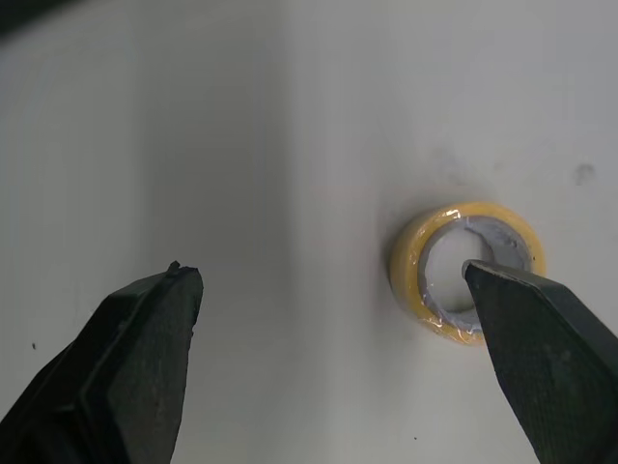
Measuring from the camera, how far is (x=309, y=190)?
12.9cm

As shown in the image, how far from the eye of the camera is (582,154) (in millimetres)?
133

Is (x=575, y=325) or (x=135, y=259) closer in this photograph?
(x=575, y=325)

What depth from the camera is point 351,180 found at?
130 mm

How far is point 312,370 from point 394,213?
6.0 centimetres

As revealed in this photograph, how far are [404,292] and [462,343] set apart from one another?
24 millimetres

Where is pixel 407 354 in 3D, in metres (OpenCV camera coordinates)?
(0.033, 0.041, 0.128)

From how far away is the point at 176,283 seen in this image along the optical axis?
0.083 meters

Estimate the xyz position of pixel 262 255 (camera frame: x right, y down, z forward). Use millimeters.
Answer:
(-16, 7, 128)

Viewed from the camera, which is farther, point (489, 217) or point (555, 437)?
point (489, 217)

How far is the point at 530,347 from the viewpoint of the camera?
7.3cm

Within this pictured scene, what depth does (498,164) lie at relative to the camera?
131mm

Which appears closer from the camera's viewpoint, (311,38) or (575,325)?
(575,325)

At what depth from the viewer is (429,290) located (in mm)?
125

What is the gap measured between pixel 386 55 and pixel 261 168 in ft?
0.194

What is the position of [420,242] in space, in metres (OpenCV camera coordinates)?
(0.034, 0.002, 0.116)

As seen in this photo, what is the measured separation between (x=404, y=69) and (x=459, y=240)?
0.062 metres

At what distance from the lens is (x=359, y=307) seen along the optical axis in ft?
0.423

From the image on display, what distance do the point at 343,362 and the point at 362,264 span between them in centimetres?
3.4

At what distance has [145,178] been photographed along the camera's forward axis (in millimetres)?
128

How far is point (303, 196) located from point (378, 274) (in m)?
0.037
